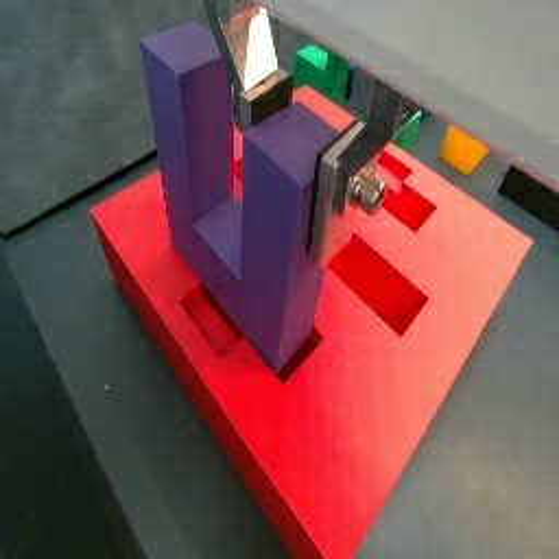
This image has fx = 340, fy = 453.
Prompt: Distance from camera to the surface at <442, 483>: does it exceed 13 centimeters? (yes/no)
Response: Yes.

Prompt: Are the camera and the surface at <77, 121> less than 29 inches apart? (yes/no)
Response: Yes.

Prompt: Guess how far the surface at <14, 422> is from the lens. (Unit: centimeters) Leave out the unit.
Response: 16.0

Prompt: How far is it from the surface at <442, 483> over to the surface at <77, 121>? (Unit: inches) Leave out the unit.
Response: 14.9

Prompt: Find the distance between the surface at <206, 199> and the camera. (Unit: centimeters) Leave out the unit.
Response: 19.2

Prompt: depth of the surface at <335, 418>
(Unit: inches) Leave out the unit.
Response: 6.8

